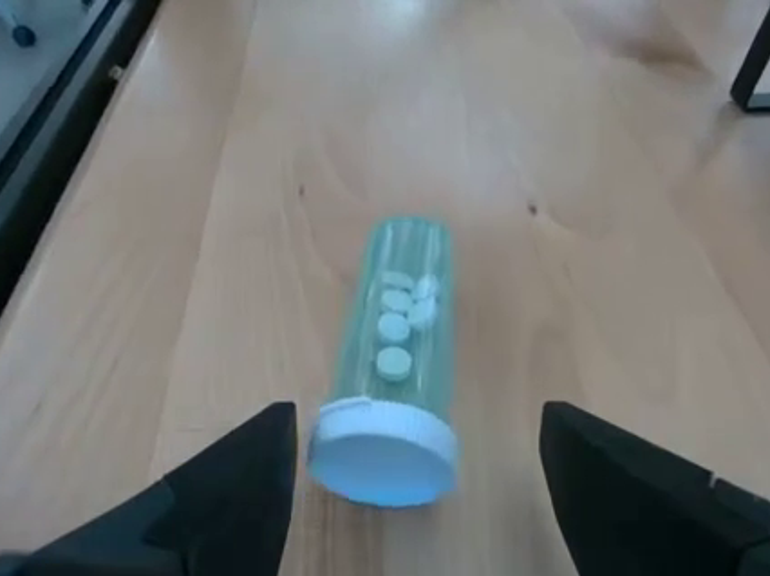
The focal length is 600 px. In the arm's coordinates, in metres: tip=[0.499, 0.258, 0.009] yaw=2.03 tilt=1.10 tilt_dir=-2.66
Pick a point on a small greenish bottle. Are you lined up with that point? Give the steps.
Small greenish bottle: at (384, 445)
Going straight down, the gripper lands at: (435, 427)
Offset right in the image ~ -0.009 m
Offset up in the image ~ -0.008 m
Image right, in the arm's axes = (cos(yaw), sin(yaw)) = (cos(2.03), sin(2.03)) = (-0.443, 0.896)
Image up, in the arm's axes = (-sin(yaw), cos(yaw)) = (-0.896, -0.443)
Move = offset right * image right + offset up * image up = -0.009 * (-0.443, 0.896) + (-0.008) * (-0.896, -0.443) = (0.011, -0.005) m
Goal = tip + move = (0.499, 0.258) + (0.011, -0.005) = (0.510, 0.253) m
Distance to move = sqrt(0.011**2 + (-0.005)**2) = 0.012 m
Lined up (within 0.02 m)? 0.012 < 0.02, so yes
